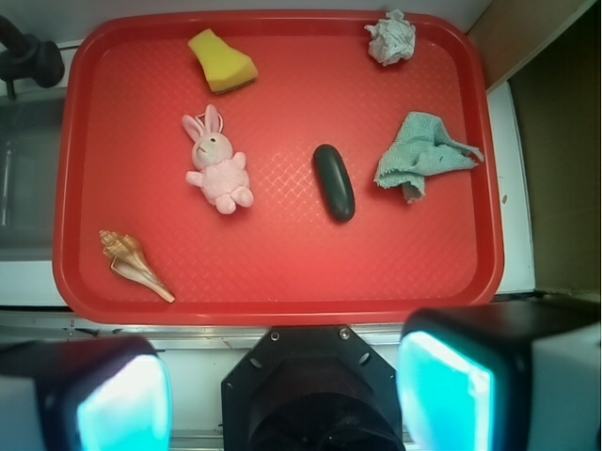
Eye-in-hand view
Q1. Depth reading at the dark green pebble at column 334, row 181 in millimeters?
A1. 264

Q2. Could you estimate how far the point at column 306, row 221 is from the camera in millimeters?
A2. 277

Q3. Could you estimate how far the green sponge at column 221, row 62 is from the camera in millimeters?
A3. 271

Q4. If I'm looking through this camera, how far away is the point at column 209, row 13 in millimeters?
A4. 289

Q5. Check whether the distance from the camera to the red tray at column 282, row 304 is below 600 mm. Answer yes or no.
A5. yes

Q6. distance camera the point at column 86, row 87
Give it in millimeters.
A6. 289

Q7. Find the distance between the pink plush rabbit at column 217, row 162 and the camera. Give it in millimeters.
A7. 252

